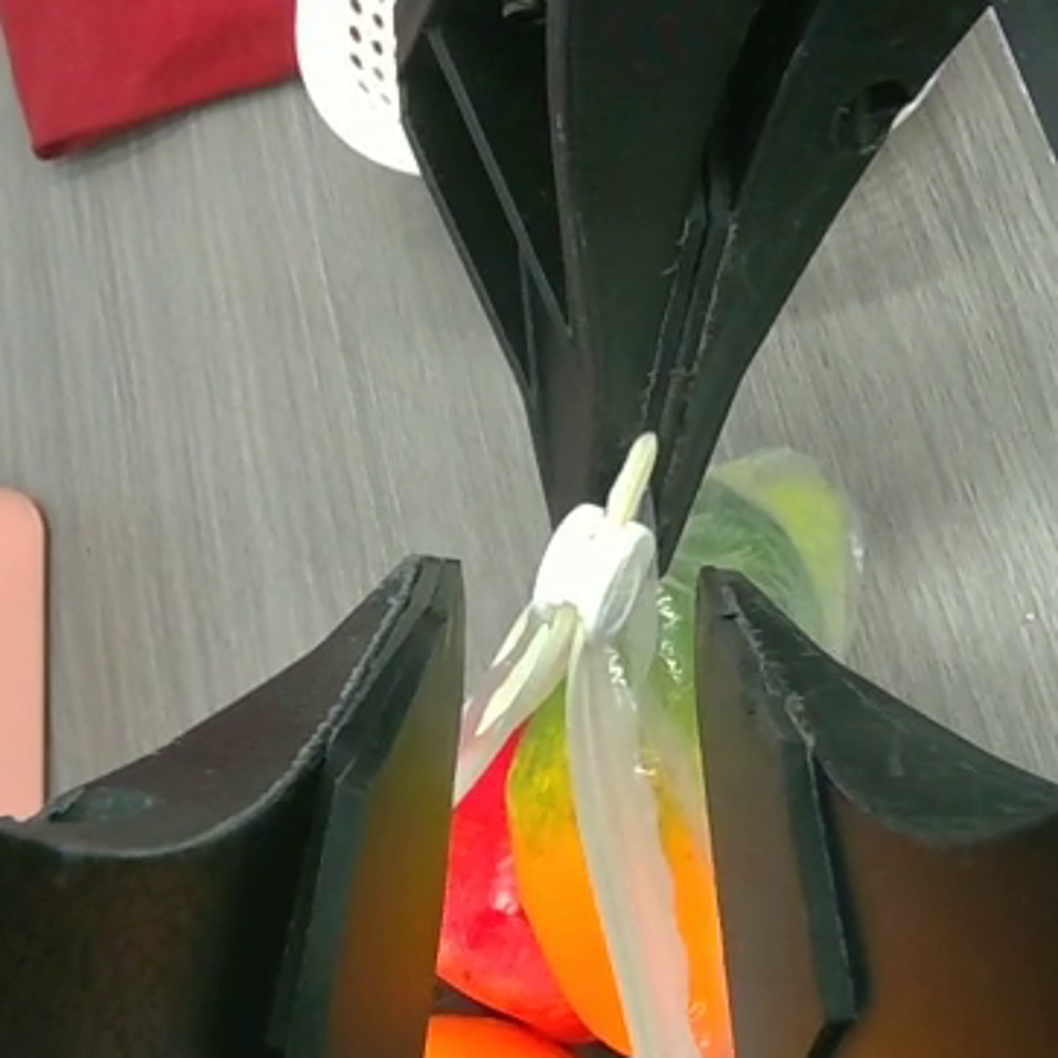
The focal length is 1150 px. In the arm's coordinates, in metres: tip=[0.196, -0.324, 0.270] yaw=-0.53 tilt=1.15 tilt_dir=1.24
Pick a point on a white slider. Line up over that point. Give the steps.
White slider: pixel (601, 575)
Going straight down, the gripper lands at: (577, 589)
Offset right in the picture ~ 0.007 m
Offset up in the picture ~ 0.000 m
Picture right, in the arm's axes = (cos(yaw), sin(yaw)) = (cos(-0.53), sin(-0.53)) = (0.863, -0.506)
Picture up, in the arm's axes = (-sin(yaw), cos(yaw)) = (0.506, 0.863)
Move = offset right * picture right + offset up * picture up = 0.007 * (0.863, -0.506) + 0.000 * (0.506, 0.863) = (0.006, -0.004) m
New position = tip + move = (0.196, -0.324) + (0.006, -0.004) = (0.202, -0.328) m
Length of the move = sqrt(0.006**2 + (-0.004)**2) = 0.007 m
Lined up before the move (within 0.02 m)? 0.007 < 0.02, so yes
